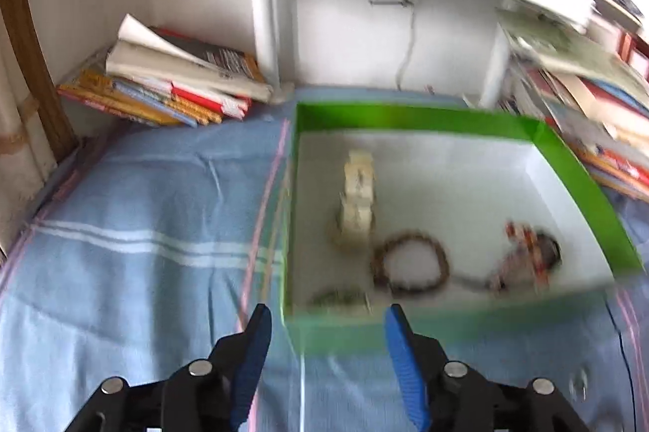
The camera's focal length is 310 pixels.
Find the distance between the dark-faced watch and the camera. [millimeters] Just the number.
206

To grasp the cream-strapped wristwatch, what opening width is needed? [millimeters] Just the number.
23

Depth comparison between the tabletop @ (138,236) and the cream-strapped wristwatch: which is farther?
tabletop

